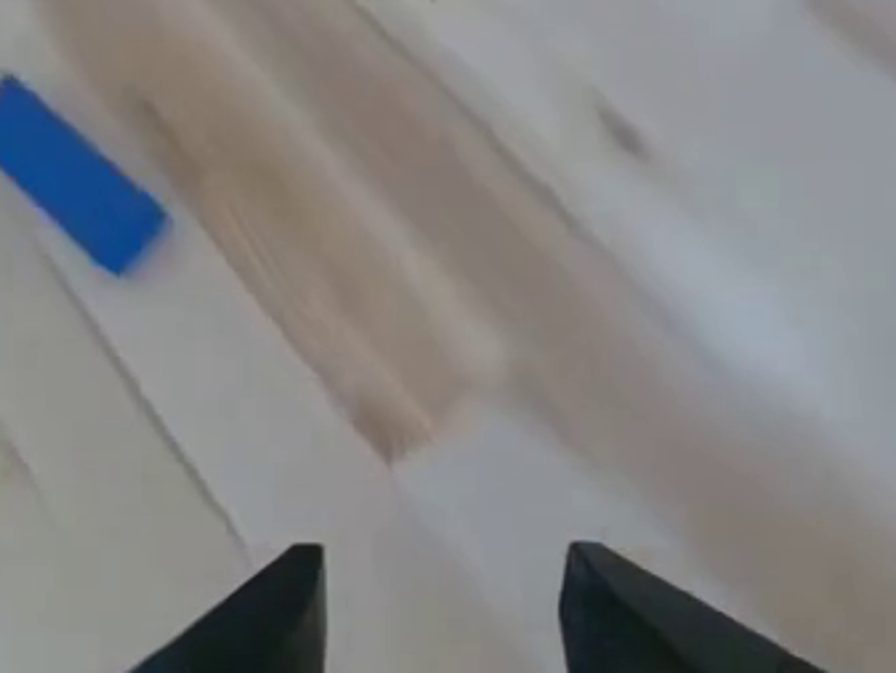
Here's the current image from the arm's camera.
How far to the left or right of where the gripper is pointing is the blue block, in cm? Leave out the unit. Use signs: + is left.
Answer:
+11.0
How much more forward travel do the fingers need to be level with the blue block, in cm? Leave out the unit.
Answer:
21.1
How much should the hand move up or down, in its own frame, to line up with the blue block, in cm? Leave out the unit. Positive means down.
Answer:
-3.6
